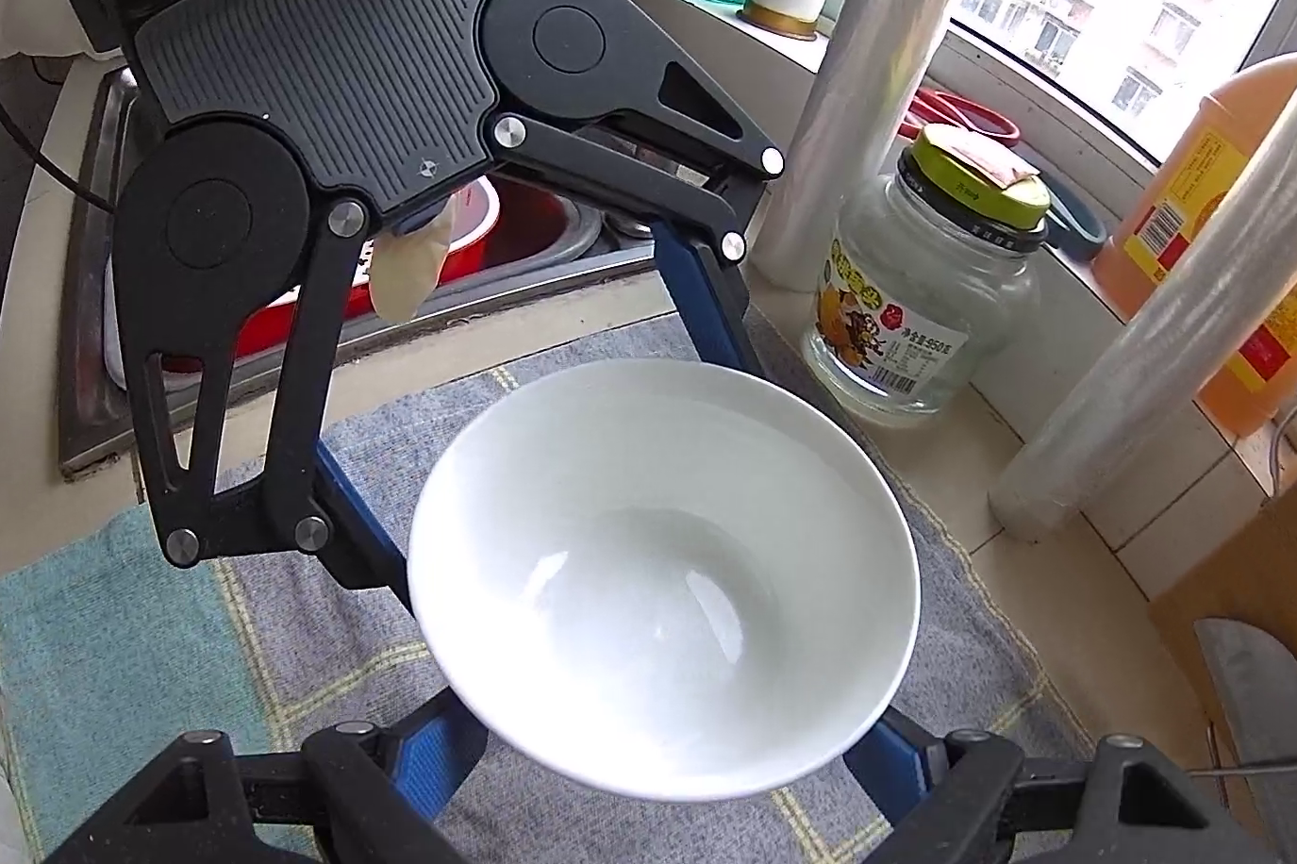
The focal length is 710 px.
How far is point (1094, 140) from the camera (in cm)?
36.8
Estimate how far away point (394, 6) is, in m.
0.11
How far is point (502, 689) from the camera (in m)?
0.13
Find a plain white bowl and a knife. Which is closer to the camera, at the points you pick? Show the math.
Plain white bowl: pixel (667, 581), depth ~ 16.9 cm
Knife: pixel (1238, 649), depth ~ 23.5 cm
Compare the depths: 16.9 < 23.5
Closer to the camera: plain white bowl
